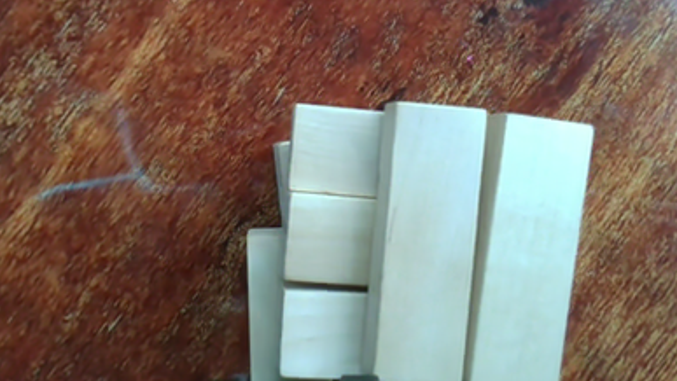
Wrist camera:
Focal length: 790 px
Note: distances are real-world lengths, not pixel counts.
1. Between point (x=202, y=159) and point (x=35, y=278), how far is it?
Around 7.8cm.
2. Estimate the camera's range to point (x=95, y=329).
Around 30.4cm.
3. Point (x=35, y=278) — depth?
Around 30.0cm.
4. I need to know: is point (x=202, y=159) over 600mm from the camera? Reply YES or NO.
NO.
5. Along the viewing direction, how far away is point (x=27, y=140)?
Around 29.7cm.
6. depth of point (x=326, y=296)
Around 22.7cm.
